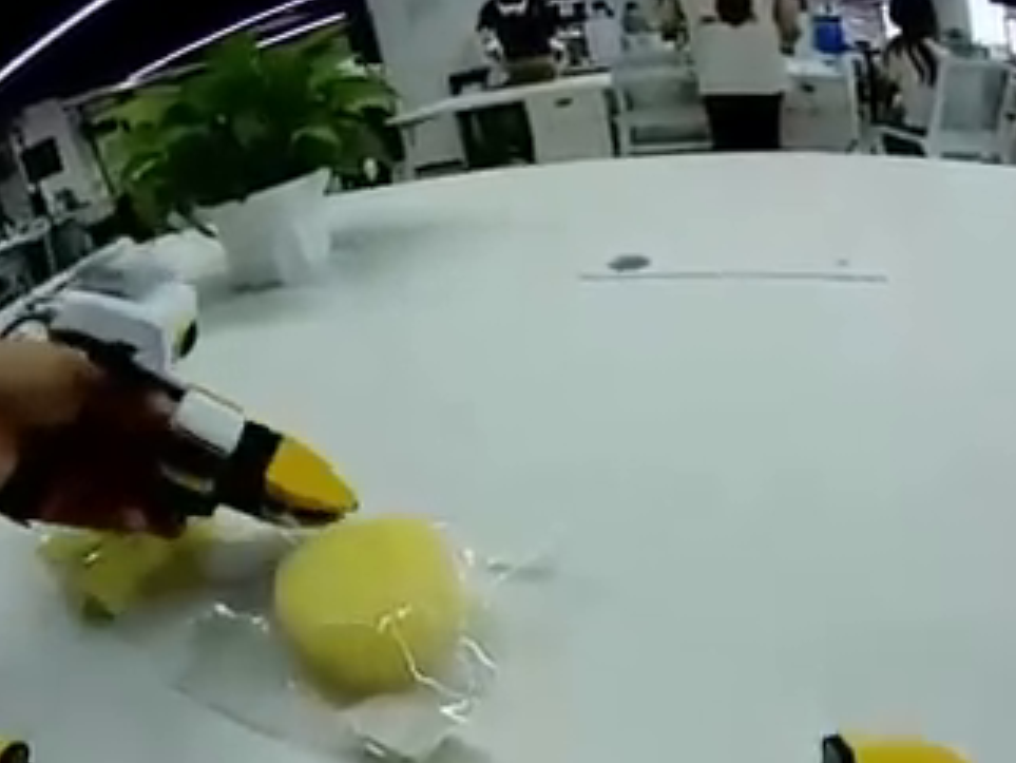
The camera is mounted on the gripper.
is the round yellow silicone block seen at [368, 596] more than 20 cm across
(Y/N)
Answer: N
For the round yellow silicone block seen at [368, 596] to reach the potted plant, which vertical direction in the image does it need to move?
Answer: up
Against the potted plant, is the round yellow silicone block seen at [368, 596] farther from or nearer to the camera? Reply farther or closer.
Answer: closer
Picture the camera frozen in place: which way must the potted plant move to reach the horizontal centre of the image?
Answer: right
